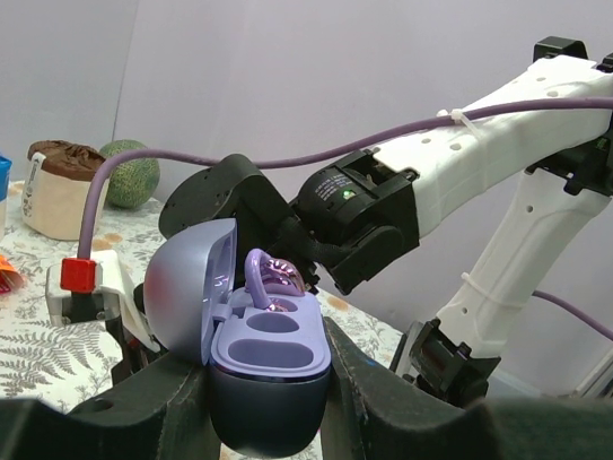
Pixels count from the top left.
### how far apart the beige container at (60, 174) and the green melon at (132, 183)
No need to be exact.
170 millimetres

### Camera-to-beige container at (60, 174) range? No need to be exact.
611 millimetres

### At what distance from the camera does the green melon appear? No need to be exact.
773 millimetres

